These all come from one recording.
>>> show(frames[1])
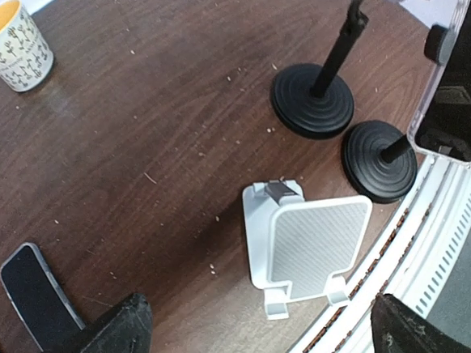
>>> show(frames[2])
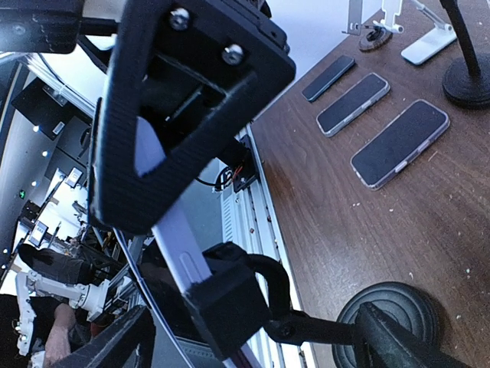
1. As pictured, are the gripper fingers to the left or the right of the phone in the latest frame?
left
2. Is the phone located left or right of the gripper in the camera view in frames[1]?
left
